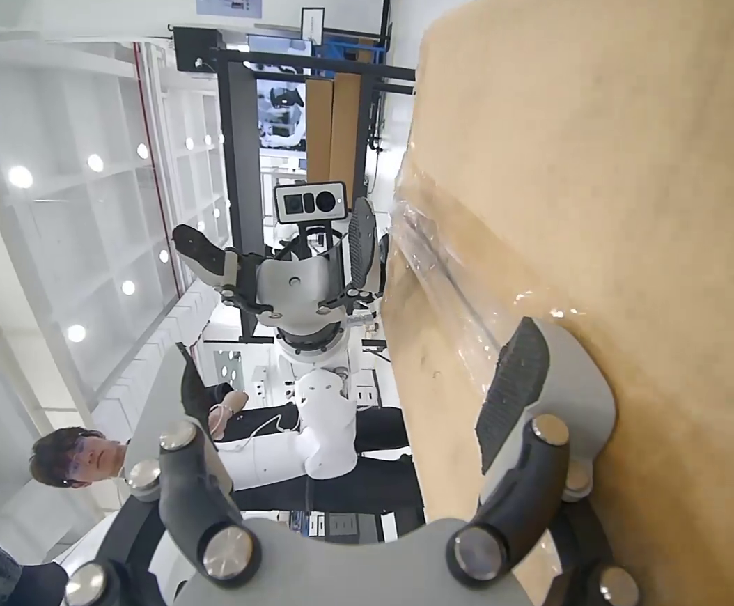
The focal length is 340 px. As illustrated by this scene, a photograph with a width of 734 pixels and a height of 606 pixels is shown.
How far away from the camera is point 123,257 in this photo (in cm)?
442.6

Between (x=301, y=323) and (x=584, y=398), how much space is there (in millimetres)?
238

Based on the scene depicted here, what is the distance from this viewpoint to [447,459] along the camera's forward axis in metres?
0.179

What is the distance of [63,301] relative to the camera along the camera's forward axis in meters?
3.588

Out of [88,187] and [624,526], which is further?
[88,187]

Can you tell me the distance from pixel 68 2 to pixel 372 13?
2.644 metres

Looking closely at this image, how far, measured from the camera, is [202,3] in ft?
9.383

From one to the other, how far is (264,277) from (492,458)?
0.215 meters

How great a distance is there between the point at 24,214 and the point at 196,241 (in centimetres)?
439.6

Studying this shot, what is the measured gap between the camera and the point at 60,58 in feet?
10.188

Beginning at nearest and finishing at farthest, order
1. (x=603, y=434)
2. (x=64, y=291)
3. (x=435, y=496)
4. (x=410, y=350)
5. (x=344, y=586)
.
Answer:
1. (x=344, y=586)
2. (x=603, y=434)
3. (x=435, y=496)
4. (x=410, y=350)
5. (x=64, y=291)

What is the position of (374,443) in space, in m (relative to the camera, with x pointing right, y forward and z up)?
(0.018, 0.963, -0.413)

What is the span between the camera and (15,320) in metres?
3.120

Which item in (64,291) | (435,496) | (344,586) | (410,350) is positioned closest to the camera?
(344,586)

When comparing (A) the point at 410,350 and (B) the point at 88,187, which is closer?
(A) the point at 410,350

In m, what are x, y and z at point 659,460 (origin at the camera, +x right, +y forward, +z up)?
(0.067, 0.072, -0.036)

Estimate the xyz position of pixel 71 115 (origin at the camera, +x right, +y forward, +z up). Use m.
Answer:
(-3.224, 3.486, 2.034)

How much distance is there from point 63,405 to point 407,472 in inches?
172.18

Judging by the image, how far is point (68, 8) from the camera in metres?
2.597

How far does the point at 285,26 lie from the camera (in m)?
3.034

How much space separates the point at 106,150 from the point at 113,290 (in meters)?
1.732

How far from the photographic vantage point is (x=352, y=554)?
0.056 m

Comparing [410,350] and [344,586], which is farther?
[410,350]
